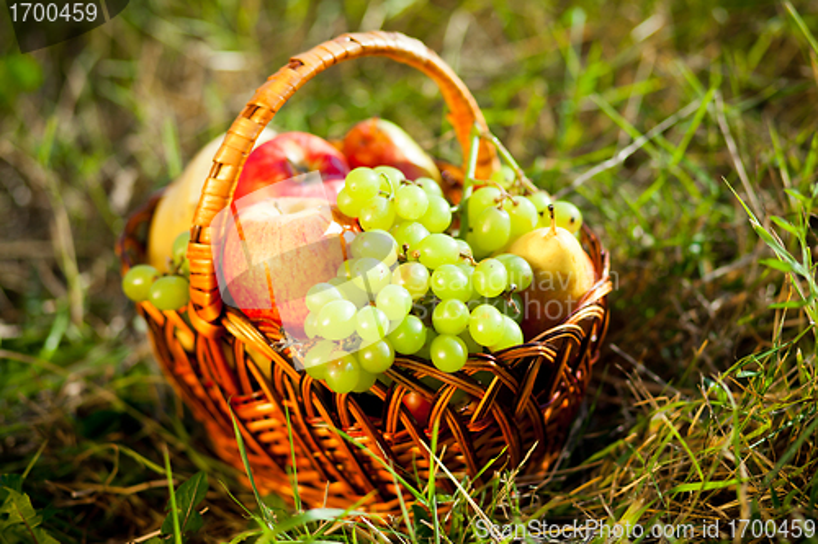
The wicker basket at pixel (373, 415) has a width of 25.4 cm.
A gripper closing on the red apple at pixel (278, 257) needs an opening of about 7.3 cm.
From where the picture was taken, the pear at pixel (552, 276) is about 36.5 cm away.
The true width of the pear at pixel (552, 276) is 6.8 cm.
Of the fruit in basket at pixel (182, 203) and the red apple at pixel (278, 257), the one farther from the camera is the fruit in basket.
